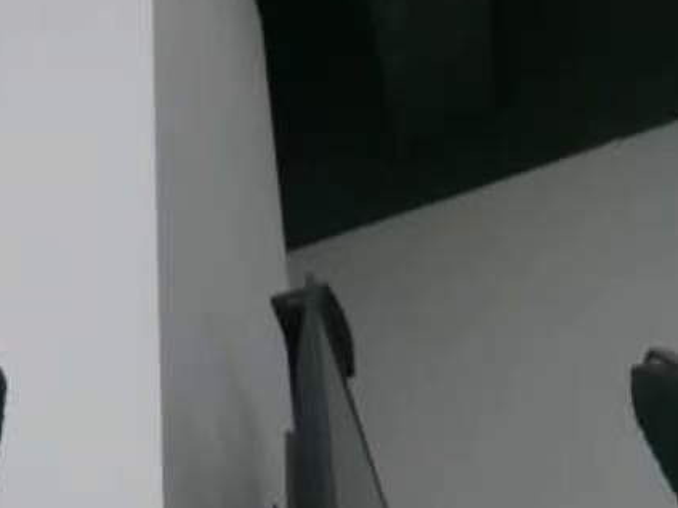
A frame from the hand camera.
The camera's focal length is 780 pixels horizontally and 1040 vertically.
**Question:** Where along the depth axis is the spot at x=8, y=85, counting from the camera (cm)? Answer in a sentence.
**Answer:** The spot at x=8, y=85 has a depth from the camera of 119.2 centimeters.

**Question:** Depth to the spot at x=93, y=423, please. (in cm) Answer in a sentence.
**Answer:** Measured from the camera, the spot at x=93, y=423 is 93.3 centimeters away.

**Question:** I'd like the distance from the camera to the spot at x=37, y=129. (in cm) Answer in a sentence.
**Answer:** Measured from the camera, the spot at x=37, y=129 is 113.9 centimeters away.

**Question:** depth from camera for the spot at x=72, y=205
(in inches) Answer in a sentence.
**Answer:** From where the picture was taken, the spot at x=72, y=205 is about 41.8 inches away.

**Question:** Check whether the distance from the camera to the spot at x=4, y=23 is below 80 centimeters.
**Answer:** No.

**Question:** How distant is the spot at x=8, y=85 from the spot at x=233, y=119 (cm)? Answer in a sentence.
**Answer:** The spot at x=8, y=85 lies at a distance from the spot at x=233, y=119 of about 52.3 centimeters.

